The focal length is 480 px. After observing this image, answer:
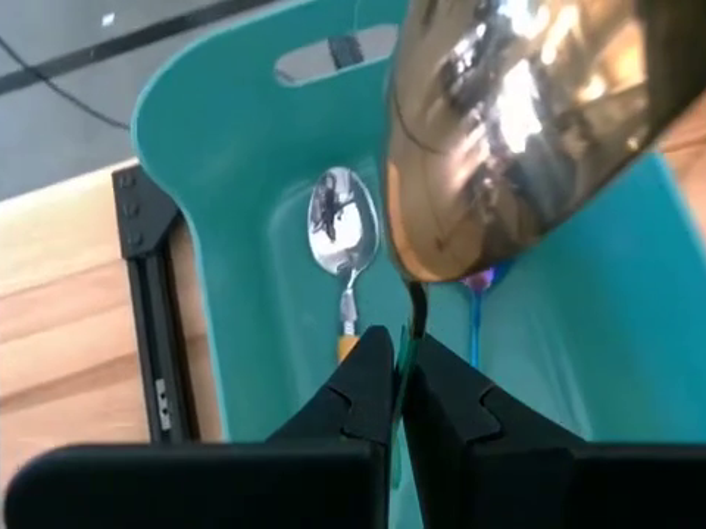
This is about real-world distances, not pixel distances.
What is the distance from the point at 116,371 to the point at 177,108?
174mm

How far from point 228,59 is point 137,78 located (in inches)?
52.85

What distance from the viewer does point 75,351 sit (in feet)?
0.982

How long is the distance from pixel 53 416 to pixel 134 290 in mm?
97

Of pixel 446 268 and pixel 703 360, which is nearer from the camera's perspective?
pixel 446 268

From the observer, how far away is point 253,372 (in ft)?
0.767

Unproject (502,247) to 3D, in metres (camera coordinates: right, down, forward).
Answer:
(0.022, -0.002, 0.070)

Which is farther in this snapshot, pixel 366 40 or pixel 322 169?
pixel 322 169

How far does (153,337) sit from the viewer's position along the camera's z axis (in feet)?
0.901

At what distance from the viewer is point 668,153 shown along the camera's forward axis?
0.915ft

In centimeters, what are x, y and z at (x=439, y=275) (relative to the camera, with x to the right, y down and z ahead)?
(1.4, 0.2, 7.6)

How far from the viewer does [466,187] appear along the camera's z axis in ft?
0.217

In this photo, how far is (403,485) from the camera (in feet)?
0.815

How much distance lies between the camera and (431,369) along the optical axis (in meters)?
0.082

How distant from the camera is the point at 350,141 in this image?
0.915ft

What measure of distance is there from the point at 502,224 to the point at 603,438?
0.218 meters

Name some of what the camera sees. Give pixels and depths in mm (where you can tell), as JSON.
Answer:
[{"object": "orange handle", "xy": [346, 347]}, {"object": "shiny golden-tinted spoon", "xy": [509, 134], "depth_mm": 61}]

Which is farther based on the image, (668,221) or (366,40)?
(366,40)
